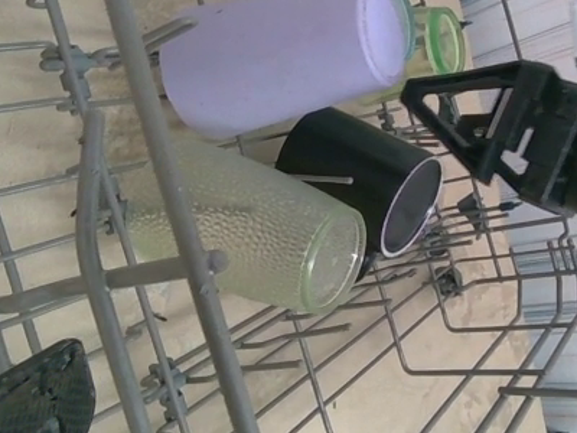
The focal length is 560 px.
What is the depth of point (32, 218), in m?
0.309
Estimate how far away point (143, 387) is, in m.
0.333
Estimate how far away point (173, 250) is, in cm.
30.1
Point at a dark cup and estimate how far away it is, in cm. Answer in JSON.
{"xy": [394, 185], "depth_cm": 36.3}
